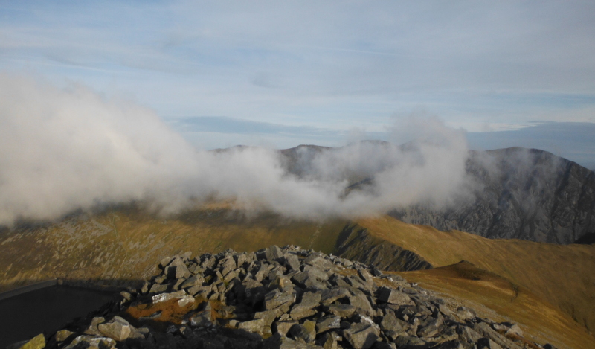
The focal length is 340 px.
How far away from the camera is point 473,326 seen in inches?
1159

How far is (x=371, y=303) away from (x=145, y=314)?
18.2 metres

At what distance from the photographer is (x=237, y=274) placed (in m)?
32.2

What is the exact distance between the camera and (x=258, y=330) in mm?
23000

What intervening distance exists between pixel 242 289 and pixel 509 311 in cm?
4727

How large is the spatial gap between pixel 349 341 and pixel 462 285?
54.0 meters

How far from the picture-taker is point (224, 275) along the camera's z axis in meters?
32.2

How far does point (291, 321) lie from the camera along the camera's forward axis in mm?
23641

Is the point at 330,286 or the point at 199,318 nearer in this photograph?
the point at 199,318

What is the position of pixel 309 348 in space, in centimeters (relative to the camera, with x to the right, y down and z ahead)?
(70, 986, 1903)

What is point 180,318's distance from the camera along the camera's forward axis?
24.9 m

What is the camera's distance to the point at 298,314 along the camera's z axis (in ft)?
80.6

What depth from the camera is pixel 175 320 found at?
81.3 feet

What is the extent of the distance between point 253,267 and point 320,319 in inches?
478

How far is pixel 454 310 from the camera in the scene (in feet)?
116

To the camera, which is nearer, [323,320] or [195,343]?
[195,343]

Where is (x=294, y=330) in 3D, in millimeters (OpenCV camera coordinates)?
(-173, 10392, 22359)

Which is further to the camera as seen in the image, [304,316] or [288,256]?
[288,256]

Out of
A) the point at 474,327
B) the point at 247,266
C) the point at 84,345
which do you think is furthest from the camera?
the point at 247,266

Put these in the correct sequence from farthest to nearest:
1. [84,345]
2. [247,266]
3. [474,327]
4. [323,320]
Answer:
[247,266]
[474,327]
[323,320]
[84,345]

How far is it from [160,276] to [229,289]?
899 centimetres

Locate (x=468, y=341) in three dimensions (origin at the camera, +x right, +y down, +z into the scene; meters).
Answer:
(12.86, 12.61, 25.31)

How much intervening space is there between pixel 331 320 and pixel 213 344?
27.1 ft
